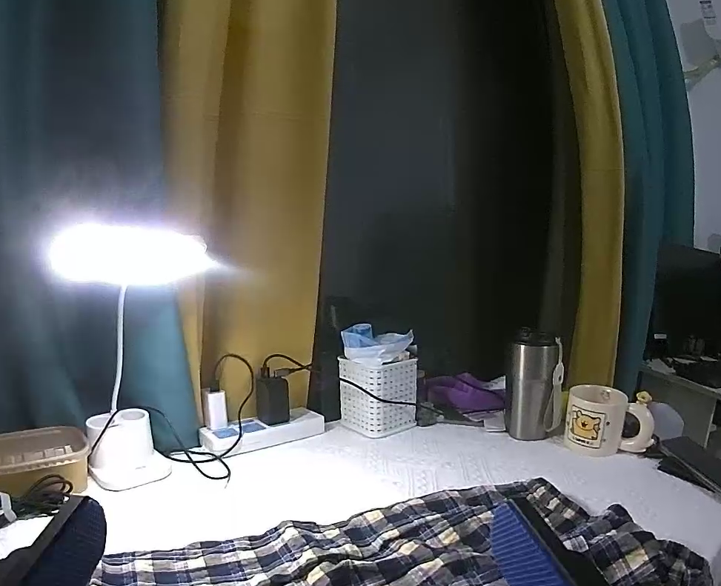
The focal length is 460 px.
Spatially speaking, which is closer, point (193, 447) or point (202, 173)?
point (202, 173)

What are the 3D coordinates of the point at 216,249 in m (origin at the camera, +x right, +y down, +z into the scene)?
(-0.200, -0.065, 0.614)

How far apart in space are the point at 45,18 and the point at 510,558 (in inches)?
25.66

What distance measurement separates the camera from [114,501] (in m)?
0.422

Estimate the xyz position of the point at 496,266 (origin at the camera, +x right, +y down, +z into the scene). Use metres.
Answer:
(0.301, -0.065, 0.980)

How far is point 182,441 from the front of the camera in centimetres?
58.6

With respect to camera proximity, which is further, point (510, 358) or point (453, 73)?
point (453, 73)

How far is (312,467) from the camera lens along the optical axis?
56.1cm

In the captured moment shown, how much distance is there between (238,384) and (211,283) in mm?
159

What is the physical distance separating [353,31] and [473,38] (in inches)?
12.72

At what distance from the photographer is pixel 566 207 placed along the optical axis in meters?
0.964

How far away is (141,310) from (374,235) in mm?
450

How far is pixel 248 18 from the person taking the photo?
56.6 centimetres

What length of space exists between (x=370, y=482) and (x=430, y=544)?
16.0cm

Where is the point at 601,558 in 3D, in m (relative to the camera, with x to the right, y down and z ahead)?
(0.203, 0.198, 0.281)

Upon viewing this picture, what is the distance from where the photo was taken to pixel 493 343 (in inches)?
38.76

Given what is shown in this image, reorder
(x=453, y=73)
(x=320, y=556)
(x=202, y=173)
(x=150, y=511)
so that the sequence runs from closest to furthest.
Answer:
(x=320, y=556) < (x=150, y=511) < (x=202, y=173) < (x=453, y=73)

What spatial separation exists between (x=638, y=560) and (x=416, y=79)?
0.890 metres

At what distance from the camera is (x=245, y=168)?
1.982 ft

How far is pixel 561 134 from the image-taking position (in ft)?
3.153

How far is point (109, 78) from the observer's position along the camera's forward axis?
0.429 m

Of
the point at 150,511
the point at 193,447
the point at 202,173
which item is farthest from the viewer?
the point at 193,447

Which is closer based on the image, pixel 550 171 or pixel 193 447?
pixel 193 447
